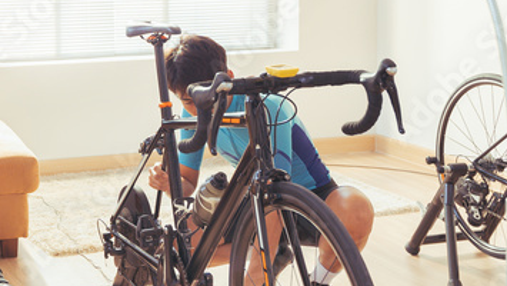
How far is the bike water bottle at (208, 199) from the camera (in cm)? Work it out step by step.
Endpoints: (221, 171), (194, 225)
Physical span ≈ 15.2 cm
Span in pixels = √((221 - 194)² + (225 - 171)²) = 60 px
Focal length ≈ 900 px
Depth = focal length × physical span / span in pixels = 900 × 15.2 / 60 = 228.0 cm
